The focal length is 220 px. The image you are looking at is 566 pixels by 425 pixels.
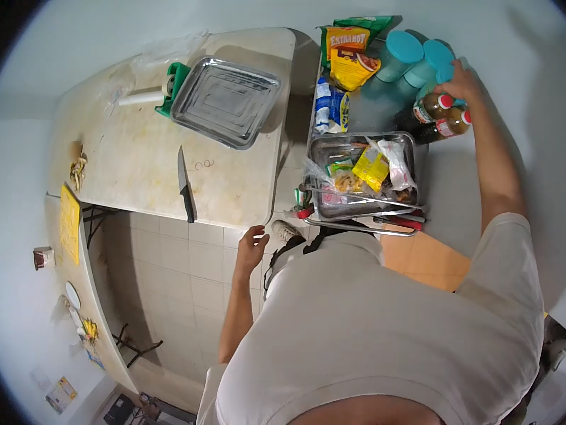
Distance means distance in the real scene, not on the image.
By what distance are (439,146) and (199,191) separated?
85.6cm

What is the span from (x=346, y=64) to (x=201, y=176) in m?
0.589

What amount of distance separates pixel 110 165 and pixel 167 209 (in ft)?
1.379

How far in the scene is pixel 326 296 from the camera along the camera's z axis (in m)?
0.285

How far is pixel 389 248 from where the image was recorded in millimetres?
1410

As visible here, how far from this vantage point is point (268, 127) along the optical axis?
0.648 metres

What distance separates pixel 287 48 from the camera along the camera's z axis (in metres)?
0.590

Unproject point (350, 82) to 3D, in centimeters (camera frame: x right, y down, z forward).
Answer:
(19.9, -40.1, 56.0)

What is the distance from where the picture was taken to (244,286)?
0.502 meters

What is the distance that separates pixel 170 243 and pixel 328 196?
1469 millimetres

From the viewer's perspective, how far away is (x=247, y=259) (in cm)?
52.5

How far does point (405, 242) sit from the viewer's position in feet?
4.547

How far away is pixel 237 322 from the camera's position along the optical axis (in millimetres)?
451

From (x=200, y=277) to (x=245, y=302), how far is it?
4.438ft

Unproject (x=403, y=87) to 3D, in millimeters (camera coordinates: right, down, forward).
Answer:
(420, -458, 598)

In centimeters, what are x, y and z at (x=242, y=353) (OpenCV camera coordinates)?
(-5.5, 17.4, 22.8)

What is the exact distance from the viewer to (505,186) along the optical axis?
197 mm
